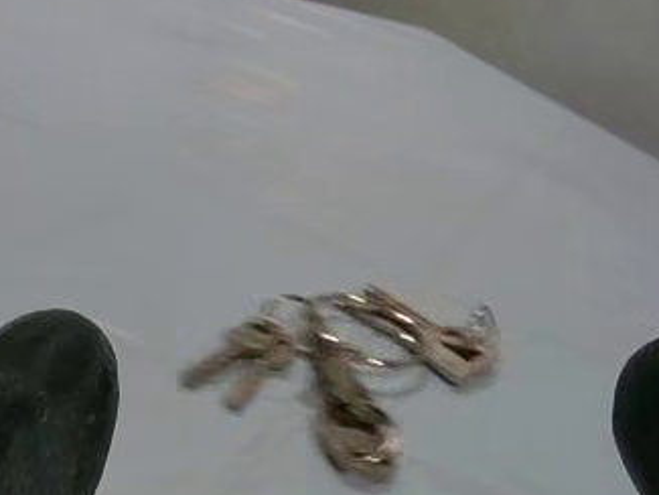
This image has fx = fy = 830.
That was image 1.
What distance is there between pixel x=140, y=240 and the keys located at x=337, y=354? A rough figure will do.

Roughly 0.09 m

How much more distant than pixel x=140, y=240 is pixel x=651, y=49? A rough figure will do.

Roughly 0.59 m

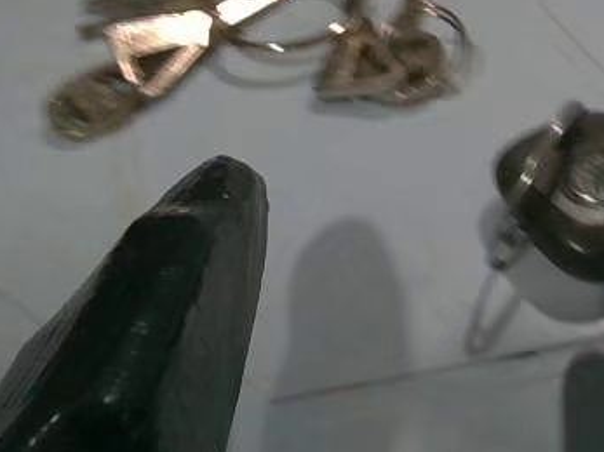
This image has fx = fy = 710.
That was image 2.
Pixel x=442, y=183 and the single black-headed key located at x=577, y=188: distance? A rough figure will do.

Roughly 0.03 m

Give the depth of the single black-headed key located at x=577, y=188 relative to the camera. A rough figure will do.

Roughly 0.12 m

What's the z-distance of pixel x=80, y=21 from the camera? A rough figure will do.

Roughly 0.20 m

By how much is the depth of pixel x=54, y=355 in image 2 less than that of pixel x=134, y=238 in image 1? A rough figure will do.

0.24 m

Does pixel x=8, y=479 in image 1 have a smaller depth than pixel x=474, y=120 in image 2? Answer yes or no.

Yes

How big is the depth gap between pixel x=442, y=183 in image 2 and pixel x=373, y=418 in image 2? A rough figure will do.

Roughly 0.03 m

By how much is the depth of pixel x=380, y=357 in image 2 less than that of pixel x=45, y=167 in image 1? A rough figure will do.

0.22 m

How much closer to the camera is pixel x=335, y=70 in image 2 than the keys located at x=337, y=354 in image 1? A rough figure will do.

0.10 m

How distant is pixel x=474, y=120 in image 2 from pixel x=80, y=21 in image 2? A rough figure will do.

Roughly 0.12 m

